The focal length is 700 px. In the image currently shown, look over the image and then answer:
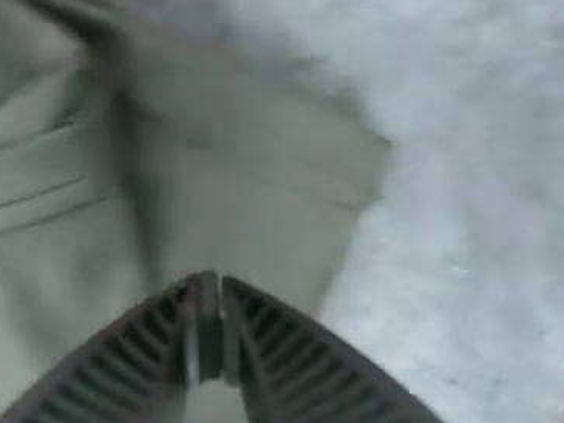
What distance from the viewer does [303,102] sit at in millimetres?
180

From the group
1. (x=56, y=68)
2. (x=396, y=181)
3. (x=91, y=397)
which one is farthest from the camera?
(x=396, y=181)

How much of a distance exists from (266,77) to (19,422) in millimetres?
111

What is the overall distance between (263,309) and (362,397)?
28 mm

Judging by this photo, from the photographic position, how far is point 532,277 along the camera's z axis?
193 mm

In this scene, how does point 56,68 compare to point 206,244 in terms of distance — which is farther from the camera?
point 206,244

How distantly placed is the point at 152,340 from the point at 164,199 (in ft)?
0.27

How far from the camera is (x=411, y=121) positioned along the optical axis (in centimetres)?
18.1

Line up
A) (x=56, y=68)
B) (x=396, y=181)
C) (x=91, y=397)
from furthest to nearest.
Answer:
1. (x=396, y=181)
2. (x=56, y=68)
3. (x=91, y=397)

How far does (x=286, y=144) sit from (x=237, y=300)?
0.07 meters

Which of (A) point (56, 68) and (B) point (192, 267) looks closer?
(A) point (56, 68)

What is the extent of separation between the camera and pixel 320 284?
0.20 metres

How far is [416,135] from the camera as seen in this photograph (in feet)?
0.60

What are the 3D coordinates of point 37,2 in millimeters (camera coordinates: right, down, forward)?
(-59, -50, 164)

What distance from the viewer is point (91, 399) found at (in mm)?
96

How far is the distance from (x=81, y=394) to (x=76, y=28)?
104 millimetres

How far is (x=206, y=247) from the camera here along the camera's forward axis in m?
0.19

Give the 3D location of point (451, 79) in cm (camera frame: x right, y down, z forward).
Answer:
(4.3, -3.4, 17.8)

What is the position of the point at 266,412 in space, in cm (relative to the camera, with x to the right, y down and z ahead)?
(-0.2, 2.8, 9.8)

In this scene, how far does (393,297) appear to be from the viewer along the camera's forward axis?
0.20 m

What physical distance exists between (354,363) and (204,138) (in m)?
0.10

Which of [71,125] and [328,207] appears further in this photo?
[328,207]

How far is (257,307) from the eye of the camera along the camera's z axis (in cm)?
12.2
